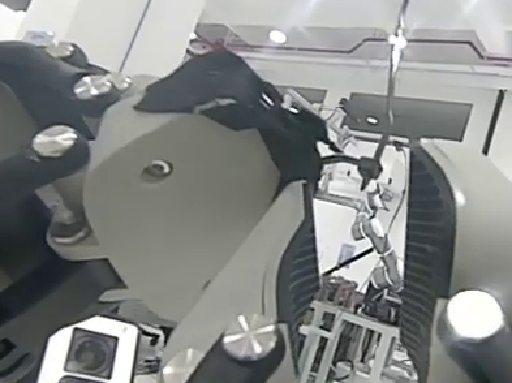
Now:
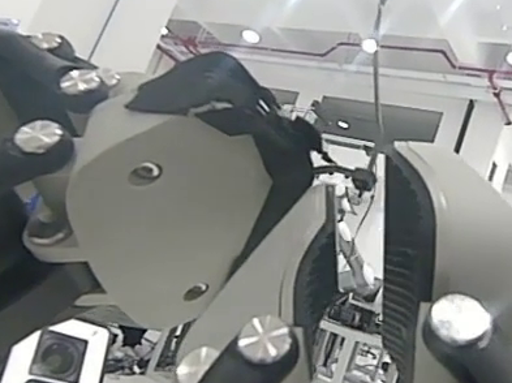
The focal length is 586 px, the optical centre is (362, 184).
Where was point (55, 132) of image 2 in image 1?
[70, 136]
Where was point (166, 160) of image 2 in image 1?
[175, 158]
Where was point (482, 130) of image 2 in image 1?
out of view
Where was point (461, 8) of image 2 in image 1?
out of view
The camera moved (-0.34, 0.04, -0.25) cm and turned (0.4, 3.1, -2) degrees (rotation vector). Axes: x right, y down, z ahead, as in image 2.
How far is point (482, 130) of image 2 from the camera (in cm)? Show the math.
Same point in image 1: out of view, so can't triangulate
Estimated depth ≈ 561.5 cm
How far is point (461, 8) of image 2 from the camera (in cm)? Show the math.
Same point in image 1: out of view, so can't triangulate
Estimated depth ≈ 493.4 cm
